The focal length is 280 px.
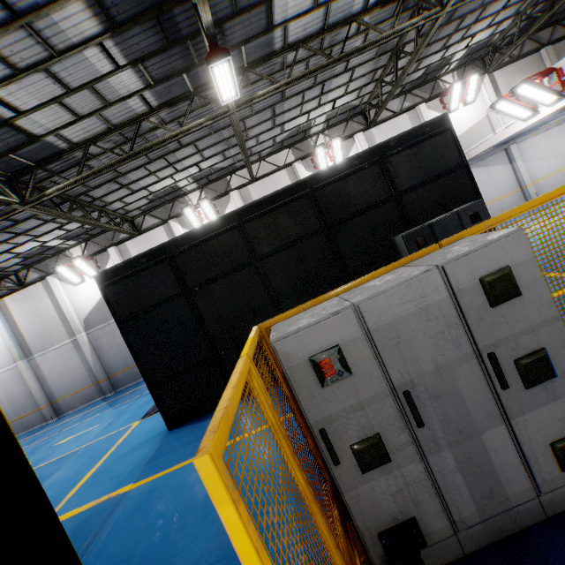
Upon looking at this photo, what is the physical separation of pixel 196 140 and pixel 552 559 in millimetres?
14030

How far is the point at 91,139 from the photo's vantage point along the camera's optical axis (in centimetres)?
924

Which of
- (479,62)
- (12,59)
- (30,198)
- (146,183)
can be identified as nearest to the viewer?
(12,59)

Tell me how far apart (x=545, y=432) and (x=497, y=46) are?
2172 centimetres

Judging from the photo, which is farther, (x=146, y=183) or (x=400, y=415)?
(x=146, y=183)

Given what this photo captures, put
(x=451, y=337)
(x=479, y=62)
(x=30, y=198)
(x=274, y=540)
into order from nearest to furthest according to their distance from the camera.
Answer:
(x=451, y=337) < (x=274, y=540) < (x=30, y=198) < (x=479, y=62)

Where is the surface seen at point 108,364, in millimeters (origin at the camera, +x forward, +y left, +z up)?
(17250, 10646, -4986)

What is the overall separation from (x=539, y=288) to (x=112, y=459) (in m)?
9.38

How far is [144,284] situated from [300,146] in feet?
43.8

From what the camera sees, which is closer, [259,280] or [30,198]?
[259,280]

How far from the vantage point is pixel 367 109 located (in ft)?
52.7

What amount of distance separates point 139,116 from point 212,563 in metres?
11.2

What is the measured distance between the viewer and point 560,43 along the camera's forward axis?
16672 millimetres

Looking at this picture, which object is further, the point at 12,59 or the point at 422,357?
the point at 12,59

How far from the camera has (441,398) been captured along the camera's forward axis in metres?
2.15

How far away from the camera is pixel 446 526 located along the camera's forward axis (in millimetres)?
2201

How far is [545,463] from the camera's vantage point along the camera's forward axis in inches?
86.1

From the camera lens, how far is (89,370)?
17250mm

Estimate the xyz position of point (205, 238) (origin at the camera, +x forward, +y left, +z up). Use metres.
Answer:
(7.27, 1.99, 1.12)

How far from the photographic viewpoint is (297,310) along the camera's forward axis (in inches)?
111

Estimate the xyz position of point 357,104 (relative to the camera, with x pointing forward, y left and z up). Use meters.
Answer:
(15.72, -4.20, 9.90)

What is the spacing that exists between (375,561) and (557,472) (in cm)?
157

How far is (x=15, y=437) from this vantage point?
2.19 metres
